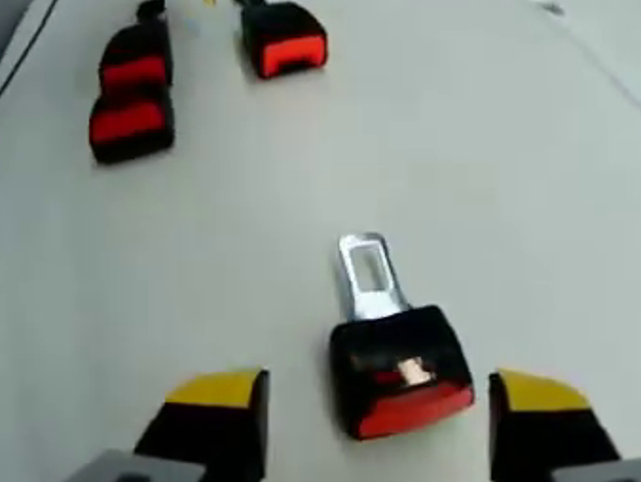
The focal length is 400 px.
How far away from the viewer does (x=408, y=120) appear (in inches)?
9.46

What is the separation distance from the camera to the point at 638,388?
156mm

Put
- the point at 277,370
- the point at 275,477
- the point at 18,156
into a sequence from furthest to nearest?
the point at 18,156, the point at 277,370, the point at 275,477

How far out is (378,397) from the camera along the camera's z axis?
0.129 metres

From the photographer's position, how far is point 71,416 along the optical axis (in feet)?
0.478

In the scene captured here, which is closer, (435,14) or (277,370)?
(277,370)

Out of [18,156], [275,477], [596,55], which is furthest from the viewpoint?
[596,55]

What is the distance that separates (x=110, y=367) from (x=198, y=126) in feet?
0.484

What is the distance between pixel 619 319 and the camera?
17.6cm

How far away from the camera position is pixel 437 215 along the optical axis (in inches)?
8.13

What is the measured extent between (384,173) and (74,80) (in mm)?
248

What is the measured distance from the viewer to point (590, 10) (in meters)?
0.381

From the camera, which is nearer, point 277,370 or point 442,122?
point 277,370

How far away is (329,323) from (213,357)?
0.053 meters

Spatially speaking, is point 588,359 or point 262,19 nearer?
point 588,359

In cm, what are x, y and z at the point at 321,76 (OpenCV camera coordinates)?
(-0.1, -11.1, 25.8)

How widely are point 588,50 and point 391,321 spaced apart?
0.383 m

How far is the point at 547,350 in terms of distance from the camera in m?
0.170

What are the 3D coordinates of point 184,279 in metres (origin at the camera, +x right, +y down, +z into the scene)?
(-0.064, 0.019, 0.183)

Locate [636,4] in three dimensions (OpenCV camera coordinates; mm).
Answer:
(543, -399, 442)

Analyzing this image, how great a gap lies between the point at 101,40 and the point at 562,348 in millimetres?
402

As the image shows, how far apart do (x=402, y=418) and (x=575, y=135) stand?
24.0cm

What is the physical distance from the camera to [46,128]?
229 mm
